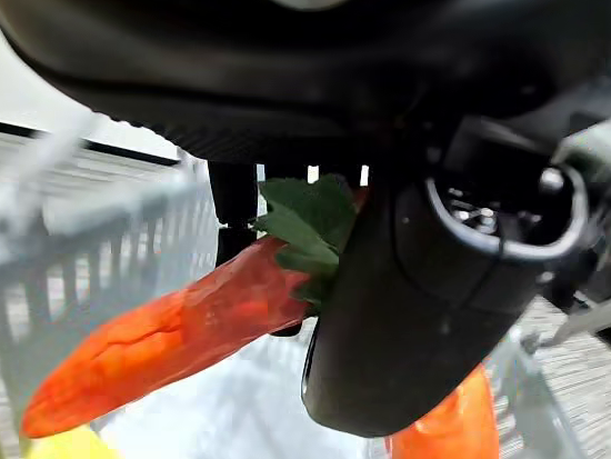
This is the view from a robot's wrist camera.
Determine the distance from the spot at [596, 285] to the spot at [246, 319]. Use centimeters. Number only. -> 17
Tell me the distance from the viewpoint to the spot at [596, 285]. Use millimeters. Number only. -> 156
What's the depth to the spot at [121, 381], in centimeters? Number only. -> 10
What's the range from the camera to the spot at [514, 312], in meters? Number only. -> 0.06
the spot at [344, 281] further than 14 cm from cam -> no
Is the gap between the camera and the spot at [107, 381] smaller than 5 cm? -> no
